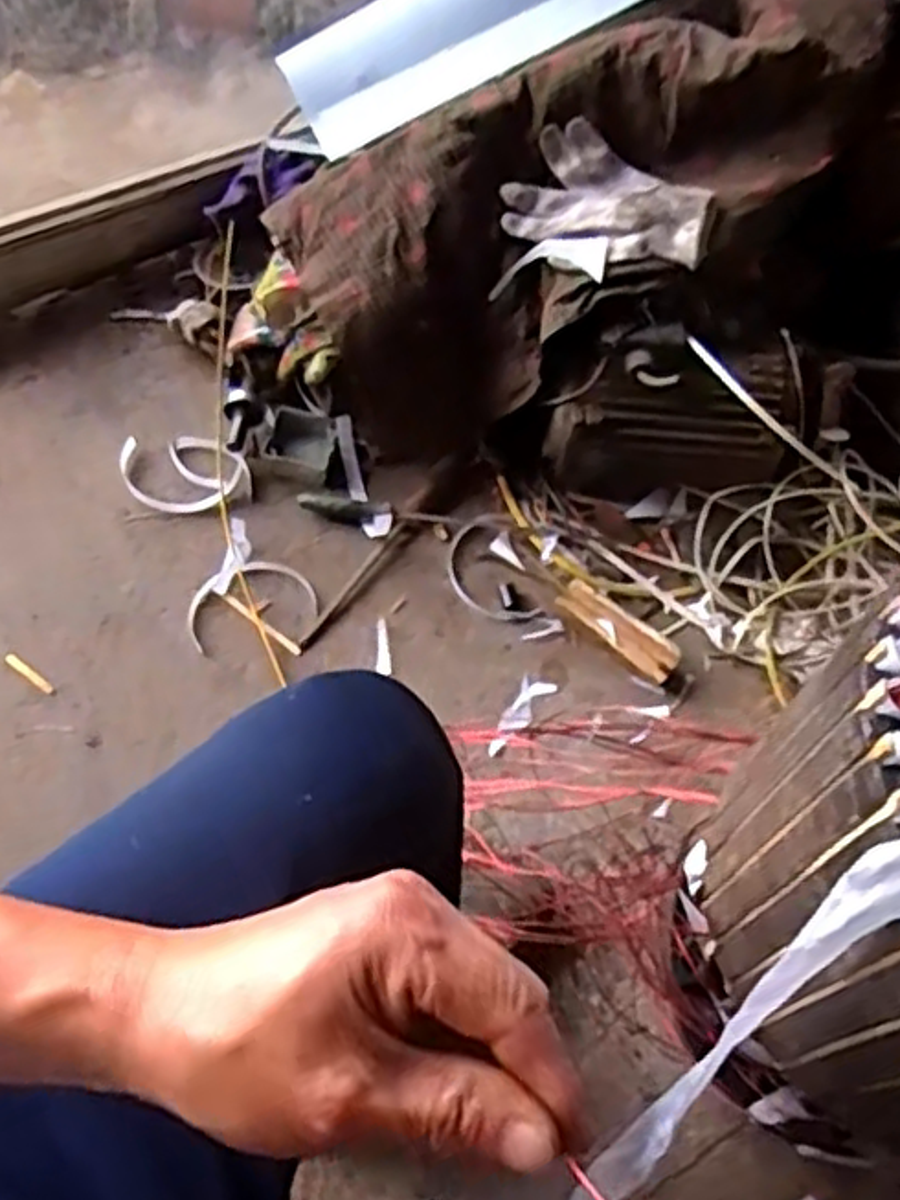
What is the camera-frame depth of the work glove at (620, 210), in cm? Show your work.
Edge pixels: (502, 200), (713, 200)
Physical size parallel to the image plane: about 20.0 cm
Size in the image = 713 - 502 = 211 px
Focal length: about 1020 px
Distance from the camera = focal length * physical size / size in the image = 1020 * 20.0 / 211 = 96.7 cm
